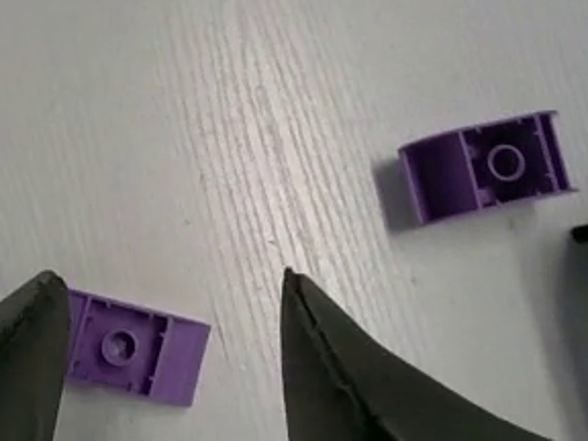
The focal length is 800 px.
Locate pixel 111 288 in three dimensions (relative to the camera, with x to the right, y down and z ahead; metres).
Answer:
(-0.071, 0.027, 0.307)

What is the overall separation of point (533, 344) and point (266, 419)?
11.4 cm

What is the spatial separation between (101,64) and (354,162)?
0.11 m

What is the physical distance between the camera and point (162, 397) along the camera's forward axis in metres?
0.29

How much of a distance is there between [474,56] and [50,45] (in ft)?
0.58

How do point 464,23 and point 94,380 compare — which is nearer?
point 94,380

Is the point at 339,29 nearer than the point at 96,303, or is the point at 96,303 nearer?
the point at 96,303

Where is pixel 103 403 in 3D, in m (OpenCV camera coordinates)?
(-0.073, 0.070, 0.301)

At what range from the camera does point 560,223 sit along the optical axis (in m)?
0.35

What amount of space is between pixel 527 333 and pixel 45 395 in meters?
0.25

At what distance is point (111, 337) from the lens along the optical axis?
0.29m

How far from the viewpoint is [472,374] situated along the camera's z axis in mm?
330

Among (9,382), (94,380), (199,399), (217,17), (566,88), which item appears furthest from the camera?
(566,88)

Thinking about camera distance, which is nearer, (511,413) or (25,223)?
(25,223)

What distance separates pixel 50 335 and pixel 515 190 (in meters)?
0.22

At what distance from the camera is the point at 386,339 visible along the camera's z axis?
0.33 meters

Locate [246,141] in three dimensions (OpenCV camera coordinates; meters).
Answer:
(-0.020, -0.032, 0.324)

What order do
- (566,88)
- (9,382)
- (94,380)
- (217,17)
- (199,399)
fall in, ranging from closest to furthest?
(9,382)
(94,380)
(199,399)
(217,17)
(566,88)

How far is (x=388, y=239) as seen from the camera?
1.084 ft

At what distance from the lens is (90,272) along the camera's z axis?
1.003 ft

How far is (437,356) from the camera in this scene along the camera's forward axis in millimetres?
328

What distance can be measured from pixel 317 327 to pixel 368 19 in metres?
0.25

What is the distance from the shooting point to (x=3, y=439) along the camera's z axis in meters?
0.09
